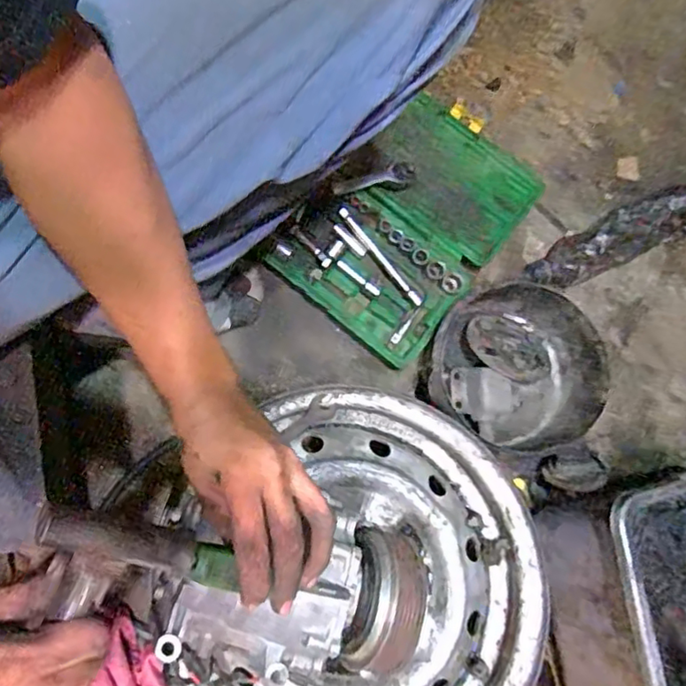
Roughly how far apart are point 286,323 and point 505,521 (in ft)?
1.036

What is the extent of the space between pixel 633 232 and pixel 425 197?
271mm

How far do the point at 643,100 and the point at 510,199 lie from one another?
0.255 metres

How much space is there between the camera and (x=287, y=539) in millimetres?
371

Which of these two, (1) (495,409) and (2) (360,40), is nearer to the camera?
(2) (360,40)

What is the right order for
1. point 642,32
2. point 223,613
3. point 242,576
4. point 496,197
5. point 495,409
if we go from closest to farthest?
point 242,576
point 223,613
point 495,409
point 496,197
point 642,32

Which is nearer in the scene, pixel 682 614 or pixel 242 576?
pixel 242 576

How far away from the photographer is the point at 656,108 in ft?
2.934

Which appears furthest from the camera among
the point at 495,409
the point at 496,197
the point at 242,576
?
the point at 496,197

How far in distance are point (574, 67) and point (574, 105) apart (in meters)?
0.053

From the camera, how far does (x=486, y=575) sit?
2.033ft

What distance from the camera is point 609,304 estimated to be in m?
0.839

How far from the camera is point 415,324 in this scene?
29.79 inches

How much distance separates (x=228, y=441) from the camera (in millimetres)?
385

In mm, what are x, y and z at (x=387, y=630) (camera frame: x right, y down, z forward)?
(30, 226, 491)

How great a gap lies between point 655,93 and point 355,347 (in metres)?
0.553

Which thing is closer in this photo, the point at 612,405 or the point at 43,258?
the point at 43,258

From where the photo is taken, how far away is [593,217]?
845mm

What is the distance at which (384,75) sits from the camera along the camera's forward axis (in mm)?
386

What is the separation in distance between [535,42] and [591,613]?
28.08 inches

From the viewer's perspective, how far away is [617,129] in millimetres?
877

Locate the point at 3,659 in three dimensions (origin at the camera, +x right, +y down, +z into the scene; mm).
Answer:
(-183, 171, 298)

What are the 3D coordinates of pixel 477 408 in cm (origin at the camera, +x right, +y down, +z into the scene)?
(14.4, 7.4, 72.3)
